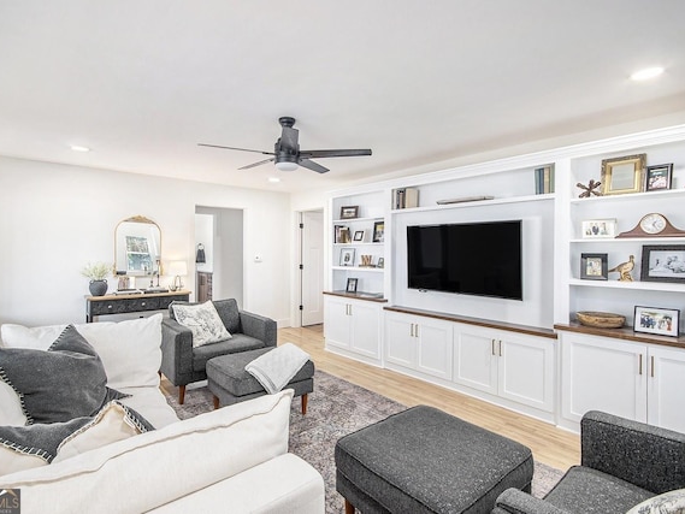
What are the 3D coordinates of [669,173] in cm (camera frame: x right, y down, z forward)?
(240, -61, 279)

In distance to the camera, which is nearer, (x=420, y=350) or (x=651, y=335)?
(x=651, y=335)

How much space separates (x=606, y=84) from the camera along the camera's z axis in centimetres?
247

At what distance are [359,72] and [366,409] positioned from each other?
2664 millimetres

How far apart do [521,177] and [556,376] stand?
186 cm

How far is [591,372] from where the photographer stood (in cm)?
289

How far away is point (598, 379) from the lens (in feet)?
9.37

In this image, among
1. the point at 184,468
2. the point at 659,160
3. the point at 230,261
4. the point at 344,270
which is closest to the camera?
the point at 184,468

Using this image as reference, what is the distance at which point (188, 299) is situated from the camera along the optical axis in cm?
519

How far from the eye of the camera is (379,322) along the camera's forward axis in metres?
4.53

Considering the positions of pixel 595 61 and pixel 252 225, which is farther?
pixel 252 225

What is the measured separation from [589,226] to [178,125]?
11.7ft

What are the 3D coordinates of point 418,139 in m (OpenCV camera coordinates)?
(0.73, -1.14, 3.60)

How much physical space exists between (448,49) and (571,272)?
2.23 metres

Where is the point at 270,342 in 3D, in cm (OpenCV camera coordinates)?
(-76, 89, 383)

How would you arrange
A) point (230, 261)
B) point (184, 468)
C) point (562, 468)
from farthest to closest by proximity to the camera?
point (230, 261) > point (562, 468) > point (184, 468)

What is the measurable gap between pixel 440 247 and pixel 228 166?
280 cm

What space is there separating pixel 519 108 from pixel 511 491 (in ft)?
8.58

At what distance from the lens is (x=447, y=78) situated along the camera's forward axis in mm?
2365

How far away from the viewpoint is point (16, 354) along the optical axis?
1.61m

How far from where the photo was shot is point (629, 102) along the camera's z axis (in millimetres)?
2779

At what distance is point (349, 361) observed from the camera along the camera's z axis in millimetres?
4732

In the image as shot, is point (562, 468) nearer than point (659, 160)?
Yes
